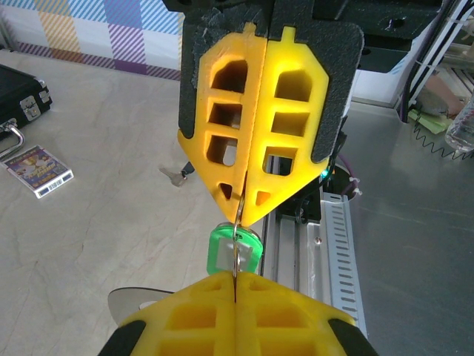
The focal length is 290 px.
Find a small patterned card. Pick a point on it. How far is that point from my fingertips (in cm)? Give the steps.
Where the fingertips would meet: pixel (235, 289), depth ≈ 9.3 cm
Small patterned card: pixel (38, 171), depth ≈ 43.9 cm
Ahead = object depth - fingertip depth = 43.9 - 9.3 = 34.6 cm
Right of the fingertips ≈ -29.6 cm
Down from the fingertips ≈ -4.6 cm
Straight-line distance = sqrt(ahead^2 + right^2 + down^2) = sqrt(34.6^2 + (-29.6)^2 + (-4.6)^2) = 45.8 cm
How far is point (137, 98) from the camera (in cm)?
62.7
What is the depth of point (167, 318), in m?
0.065
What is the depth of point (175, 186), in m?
0.472
